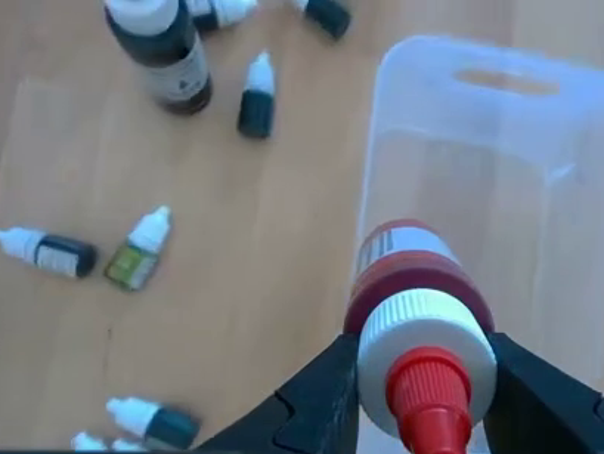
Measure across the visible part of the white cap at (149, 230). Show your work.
Real span ≈ 2.6 cm
Edge pixels: (141, 248), (163, 206)
Span in pixels = √((163 - 141)² + (248 - 206)²) = 47 px
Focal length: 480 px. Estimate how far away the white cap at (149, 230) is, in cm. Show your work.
Distance from the camera = focal length · real span / span in pixels = 480 · 2.6 / 47 = 26.6 cm
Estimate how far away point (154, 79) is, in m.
0.23
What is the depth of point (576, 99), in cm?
32.0
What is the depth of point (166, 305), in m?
0.27
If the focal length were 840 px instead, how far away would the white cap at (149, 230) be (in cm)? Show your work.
Distance from the camera = focal length · real span / span in pixels = 840 · 2.6 / 47 = 46.5 cm
